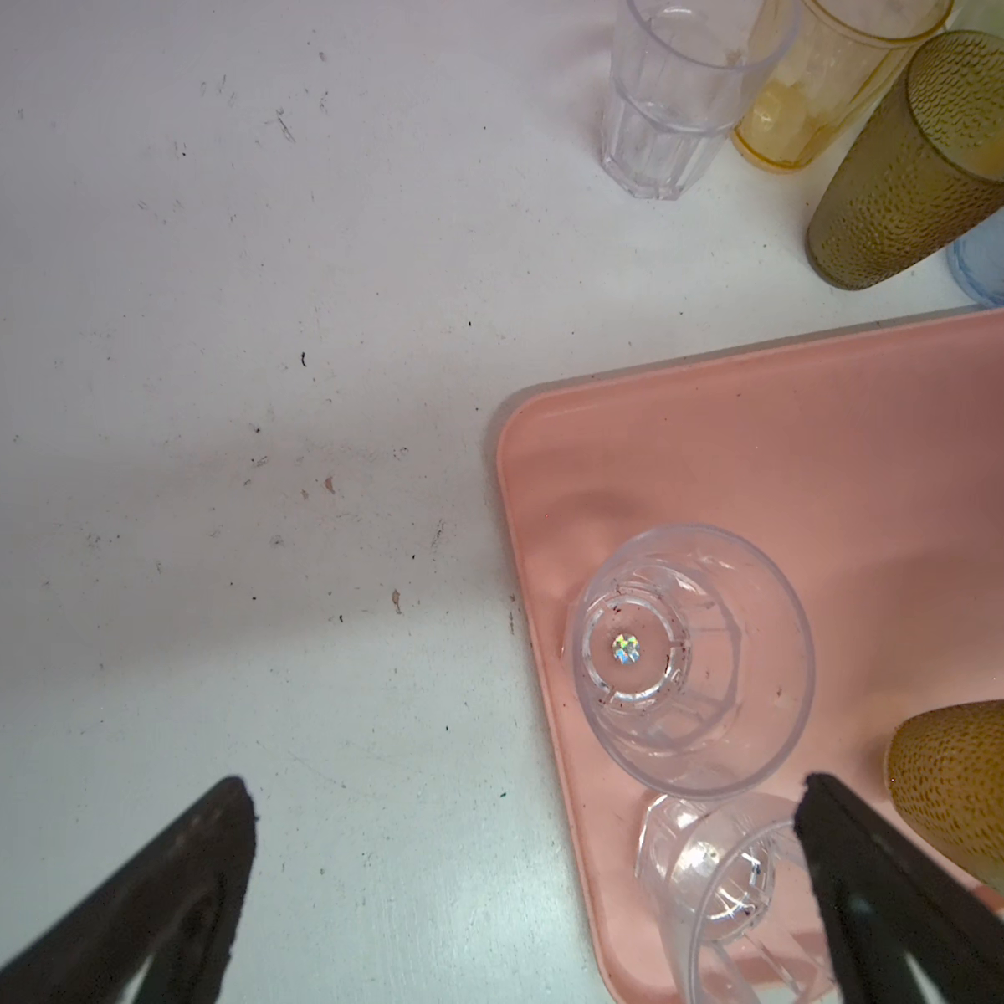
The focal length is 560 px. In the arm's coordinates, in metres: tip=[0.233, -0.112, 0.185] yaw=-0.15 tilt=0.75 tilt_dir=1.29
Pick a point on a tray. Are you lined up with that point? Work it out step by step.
Tray: pixel (935, 487)
Spot straight below the gripper: (478, 717)
Gap right in the image ≈ 0.246 m
Gap up in the image ≈ 0.109 m
Image right, in the arm's axes = (cos(yaw), sin(yaw)) = (cos(-0.15), sin(-0.15)) = (0.989, -0.149)
Image up, in the arm's axes = (-sin(yaw), cos(yaw)) = (0.149, 0.989)
Move = gap right × image right + gap up × image up = 0.246 × (0.989, -0.149) + 0.109 × (0.149, 0.989) = (0.260, 0.071) m
New position = tip + move = (0.233, -0.112) + (0.260, 0.071) = (0.493, -0.041) m
Length of the move = √(0.260² + 0.071²) = 0.270 m
Lined up (within 0.02 m)? 0.270 ≥ 0.02, so no
